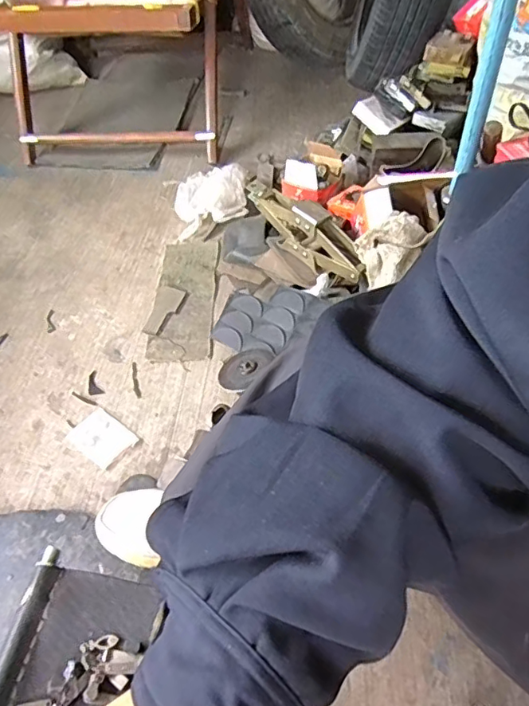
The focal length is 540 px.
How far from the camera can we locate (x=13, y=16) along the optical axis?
40.66 inches

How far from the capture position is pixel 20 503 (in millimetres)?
766

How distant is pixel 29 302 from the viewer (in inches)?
40.31

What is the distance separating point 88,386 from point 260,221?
0.483 metres

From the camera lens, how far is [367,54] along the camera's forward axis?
1.253m

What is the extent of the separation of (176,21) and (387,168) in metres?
0.505

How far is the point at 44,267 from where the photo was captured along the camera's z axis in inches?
42.55

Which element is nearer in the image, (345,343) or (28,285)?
(345,343)

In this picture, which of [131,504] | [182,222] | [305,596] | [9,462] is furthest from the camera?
[182,222]

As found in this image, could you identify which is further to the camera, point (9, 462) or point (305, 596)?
point (9, 462)

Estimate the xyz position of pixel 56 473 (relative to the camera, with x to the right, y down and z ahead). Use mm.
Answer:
(-311, 180, 801)

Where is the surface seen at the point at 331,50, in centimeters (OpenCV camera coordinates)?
(18.6, -83.4, 148.0)

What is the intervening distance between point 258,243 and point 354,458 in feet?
2.931

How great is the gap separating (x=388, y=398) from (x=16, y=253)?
105.4 cm

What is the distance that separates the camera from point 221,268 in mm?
1070

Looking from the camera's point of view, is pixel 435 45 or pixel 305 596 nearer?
pixel 305 596

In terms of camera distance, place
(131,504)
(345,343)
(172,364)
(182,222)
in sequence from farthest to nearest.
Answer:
1. (182,222)
2. (172,364)
3. (131,504)
4. (345,343)

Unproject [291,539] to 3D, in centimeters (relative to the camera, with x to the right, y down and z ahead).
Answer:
(1.0, 7.0, 20.0)

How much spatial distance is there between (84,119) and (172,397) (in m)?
0.910

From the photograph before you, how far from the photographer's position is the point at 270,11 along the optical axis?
1.377 meters

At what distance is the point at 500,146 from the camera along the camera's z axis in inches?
36.27

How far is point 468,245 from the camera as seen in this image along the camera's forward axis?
0.746ft

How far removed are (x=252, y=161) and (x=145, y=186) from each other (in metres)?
0.276
